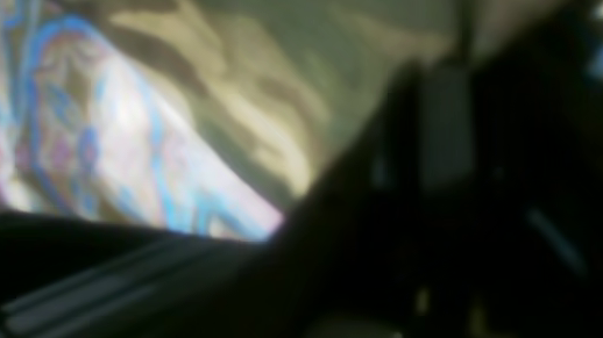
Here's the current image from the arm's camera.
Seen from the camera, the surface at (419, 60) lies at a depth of 11.0 centimeters.
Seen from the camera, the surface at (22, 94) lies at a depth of 26.3 centimeters.
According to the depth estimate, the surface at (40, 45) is 24.2 centimeters from the camera.
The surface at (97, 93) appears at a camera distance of 22.2 centimeters.
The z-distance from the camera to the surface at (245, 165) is 15.8 centimeters.
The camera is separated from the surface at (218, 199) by 18.1 centimeters.
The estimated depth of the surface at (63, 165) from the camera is 25.0 centimeters.
